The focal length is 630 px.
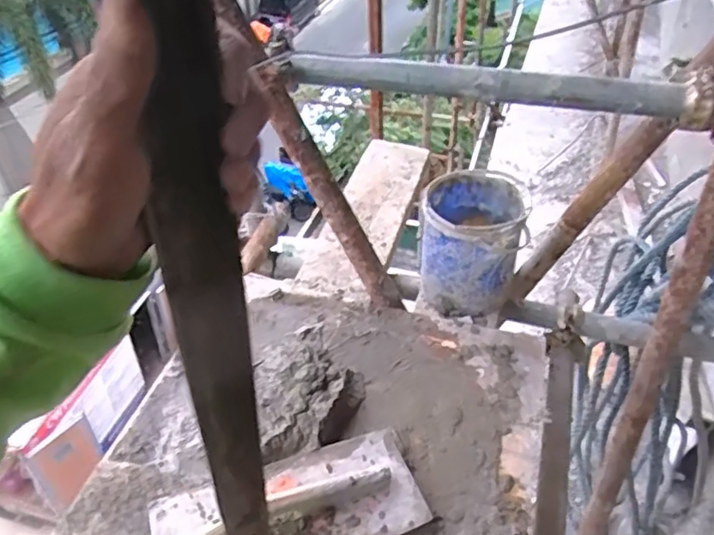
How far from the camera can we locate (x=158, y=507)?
2.603 feet

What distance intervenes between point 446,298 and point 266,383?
1.180ft

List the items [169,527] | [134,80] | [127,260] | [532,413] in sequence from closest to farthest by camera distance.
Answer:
1. [134,80]
2. [127,260]
3. [169,527]
4. [532,413]

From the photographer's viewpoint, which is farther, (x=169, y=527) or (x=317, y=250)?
(x=317, y=250)

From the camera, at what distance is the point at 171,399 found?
3.098 feet

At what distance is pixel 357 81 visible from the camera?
0.98 metres

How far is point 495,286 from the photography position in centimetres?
106.8

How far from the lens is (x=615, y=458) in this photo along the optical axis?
1.22 metres

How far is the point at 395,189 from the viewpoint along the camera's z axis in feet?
4.60

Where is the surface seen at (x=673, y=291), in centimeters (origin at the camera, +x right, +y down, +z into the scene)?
(48.9, 3.7, 96.9)

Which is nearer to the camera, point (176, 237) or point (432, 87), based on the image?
point (176, 237)

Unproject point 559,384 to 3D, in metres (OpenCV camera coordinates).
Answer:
(0.371, 0.215, 1.149)

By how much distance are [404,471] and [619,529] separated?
3.845ft

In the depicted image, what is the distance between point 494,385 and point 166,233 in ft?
2.59

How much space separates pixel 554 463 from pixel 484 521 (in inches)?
10.08

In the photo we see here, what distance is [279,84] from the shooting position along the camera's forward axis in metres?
0.96

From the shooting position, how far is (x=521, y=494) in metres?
0.85

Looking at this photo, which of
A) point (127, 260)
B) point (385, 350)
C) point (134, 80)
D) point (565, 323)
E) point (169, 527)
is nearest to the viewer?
point (134, 80)

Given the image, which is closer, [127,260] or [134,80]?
[134,80]

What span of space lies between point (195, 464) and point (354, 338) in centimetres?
33.1

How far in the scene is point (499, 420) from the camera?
932 millimetres

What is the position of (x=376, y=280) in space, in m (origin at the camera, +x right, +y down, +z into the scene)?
(0.034, 0.023, 1.090)

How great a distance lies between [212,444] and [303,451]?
447 mm
